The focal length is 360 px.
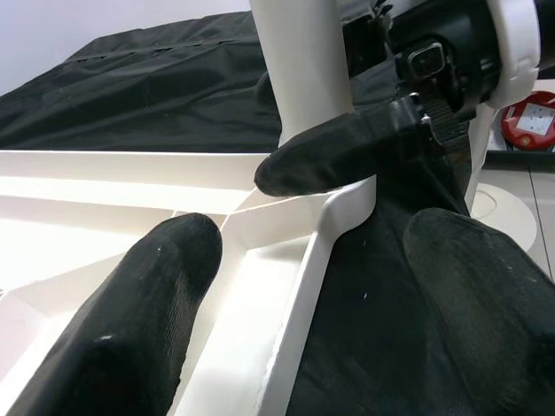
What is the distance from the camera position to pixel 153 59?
19.51 inches

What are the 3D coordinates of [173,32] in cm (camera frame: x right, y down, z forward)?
(-17.6, -29.8, 60.6)

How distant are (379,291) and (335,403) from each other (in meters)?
0.06

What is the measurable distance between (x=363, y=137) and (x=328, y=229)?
6.1cm

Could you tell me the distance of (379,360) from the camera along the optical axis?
148mm

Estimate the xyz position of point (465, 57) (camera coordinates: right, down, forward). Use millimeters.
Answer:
(67, -54, 126)

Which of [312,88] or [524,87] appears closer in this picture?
[524,87]

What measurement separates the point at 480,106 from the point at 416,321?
0.10 metres

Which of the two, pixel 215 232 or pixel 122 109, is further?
pixel 122 109

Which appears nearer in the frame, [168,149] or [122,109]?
[168,149]

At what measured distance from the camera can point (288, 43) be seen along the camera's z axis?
160 mm

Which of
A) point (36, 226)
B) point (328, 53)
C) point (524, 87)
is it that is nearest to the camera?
point (524, 87)

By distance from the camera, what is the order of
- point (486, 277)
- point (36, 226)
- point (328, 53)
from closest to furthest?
point (486, 277)
point (328, 53)
point (36, 226)

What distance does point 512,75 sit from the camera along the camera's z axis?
124 millimetres

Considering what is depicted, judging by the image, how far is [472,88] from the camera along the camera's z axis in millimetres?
130

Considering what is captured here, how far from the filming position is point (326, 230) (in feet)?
0.58

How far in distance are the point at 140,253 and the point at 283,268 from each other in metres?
0.12

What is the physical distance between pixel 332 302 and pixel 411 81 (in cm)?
10.5

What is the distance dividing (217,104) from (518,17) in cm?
28.9

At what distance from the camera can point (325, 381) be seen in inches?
5.79

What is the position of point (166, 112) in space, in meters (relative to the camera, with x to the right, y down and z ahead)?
(-0.119, -0.102, 0.384)

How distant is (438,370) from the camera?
0.14 metres

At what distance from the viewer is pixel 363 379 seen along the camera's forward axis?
0.472 ft
